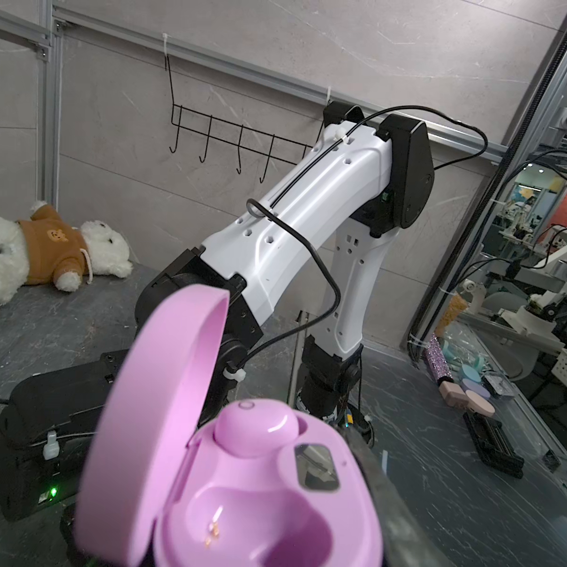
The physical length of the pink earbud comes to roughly 20 millimetres.
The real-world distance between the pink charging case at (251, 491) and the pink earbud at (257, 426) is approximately 13 millimetres.
